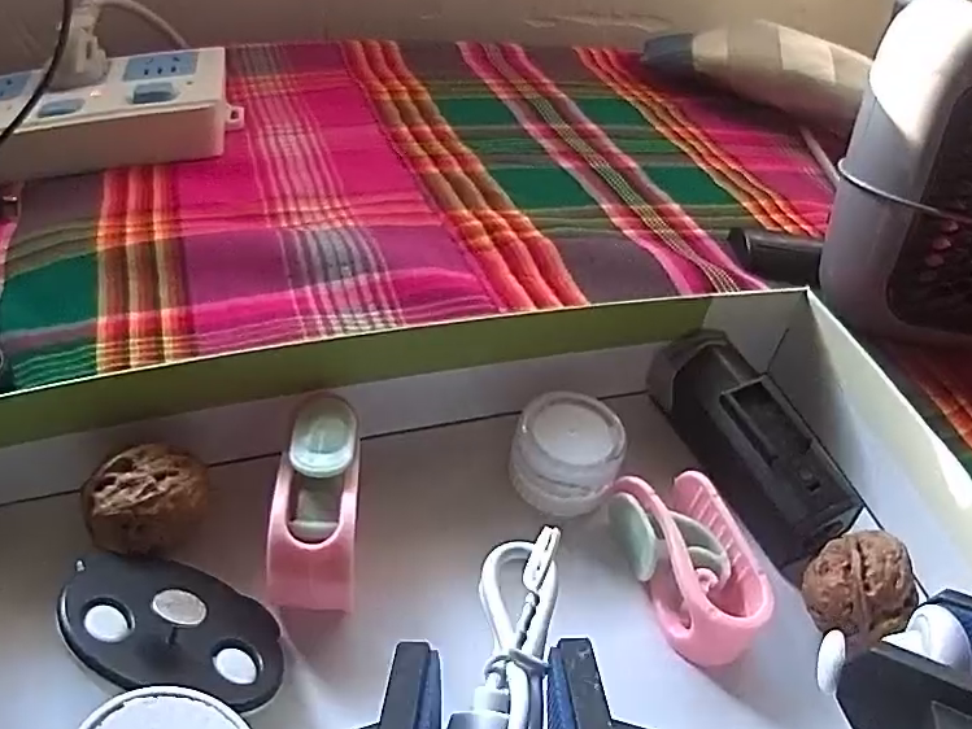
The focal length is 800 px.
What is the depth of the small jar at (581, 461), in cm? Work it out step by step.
Actual size: about 2.7 cm
Edge pixels: (512, 443), (620, 471)
Size in the image = sqrt((620 - 512)^2 + (471 - 443)^2) = 112 px
Distance from the camera = focal length * actual size / size in the image = 800 * 2.7 / 112 = 19.3 cm
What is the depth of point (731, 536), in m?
0.181
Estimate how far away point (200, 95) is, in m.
0.288
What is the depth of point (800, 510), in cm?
18.7
